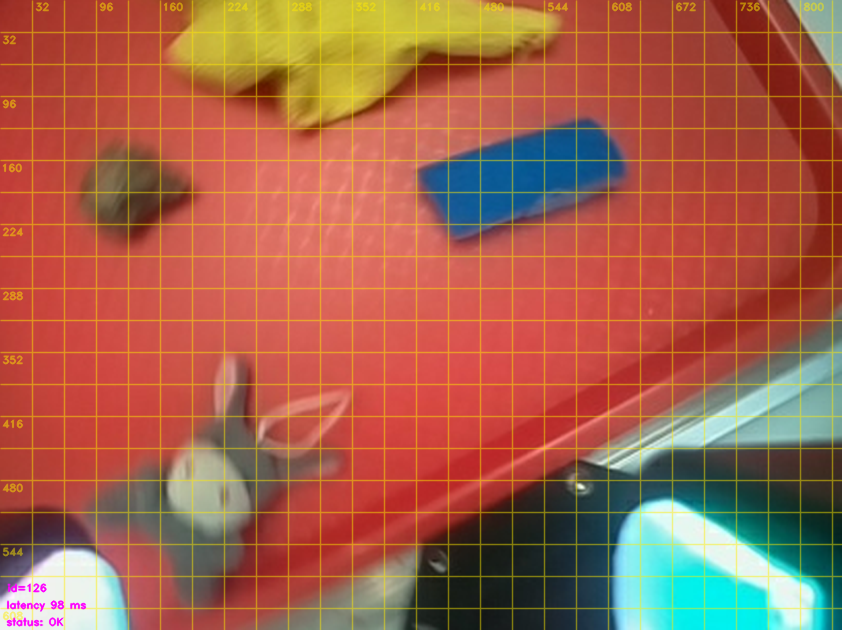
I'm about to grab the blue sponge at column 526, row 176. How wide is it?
Around 2.9 cm.
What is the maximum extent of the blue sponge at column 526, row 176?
Around 7.1 cm.
